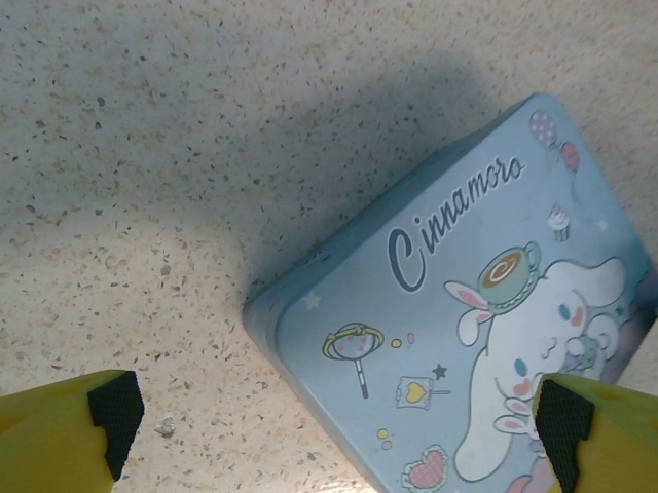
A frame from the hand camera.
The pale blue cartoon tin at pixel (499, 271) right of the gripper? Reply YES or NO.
YES
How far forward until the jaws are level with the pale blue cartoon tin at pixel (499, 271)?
7.4 centimeters
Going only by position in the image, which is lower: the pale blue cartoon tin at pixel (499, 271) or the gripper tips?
the gripper tips
